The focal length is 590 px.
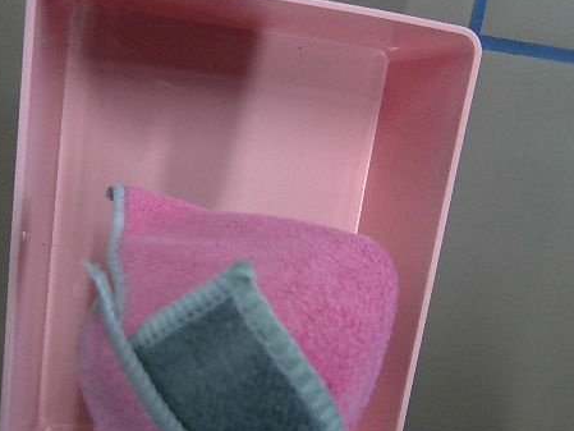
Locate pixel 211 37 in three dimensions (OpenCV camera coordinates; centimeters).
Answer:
(-5.1, -12.0, 39.2)

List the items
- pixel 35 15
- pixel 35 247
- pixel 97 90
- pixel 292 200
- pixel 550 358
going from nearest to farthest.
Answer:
pixel 35 15, pixel 35 247, pixel 97 90, pixel 292 200, pixel 550 358

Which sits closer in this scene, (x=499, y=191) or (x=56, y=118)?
(x=56, y=118)

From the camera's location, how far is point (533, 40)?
462 millimetres

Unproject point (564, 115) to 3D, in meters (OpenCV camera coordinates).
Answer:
(0.222, -0.080, 0.486)

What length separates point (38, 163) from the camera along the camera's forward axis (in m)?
0.324

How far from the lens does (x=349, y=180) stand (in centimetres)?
44.6

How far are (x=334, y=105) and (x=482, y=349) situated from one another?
25.3cm

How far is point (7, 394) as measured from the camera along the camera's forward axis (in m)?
0.316

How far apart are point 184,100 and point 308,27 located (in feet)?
0.316

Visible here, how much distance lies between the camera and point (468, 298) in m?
0.506

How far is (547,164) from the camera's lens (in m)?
0.494

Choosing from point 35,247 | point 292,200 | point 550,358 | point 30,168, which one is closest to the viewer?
point 30,168

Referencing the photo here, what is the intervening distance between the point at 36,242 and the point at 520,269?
38.5 centimetres

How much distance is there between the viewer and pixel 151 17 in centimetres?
37.6

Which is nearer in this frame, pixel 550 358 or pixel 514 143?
pixel 514 143

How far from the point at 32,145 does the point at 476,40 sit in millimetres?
250

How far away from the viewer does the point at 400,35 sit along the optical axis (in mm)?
363

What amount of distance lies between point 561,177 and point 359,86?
19.6cm

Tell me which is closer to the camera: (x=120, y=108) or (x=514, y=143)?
(x=120, y=108)

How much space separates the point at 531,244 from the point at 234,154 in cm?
26.6

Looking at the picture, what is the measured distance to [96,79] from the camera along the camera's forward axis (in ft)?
1.241

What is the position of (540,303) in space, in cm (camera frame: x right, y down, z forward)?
(21.7, 7.5, 52.7)
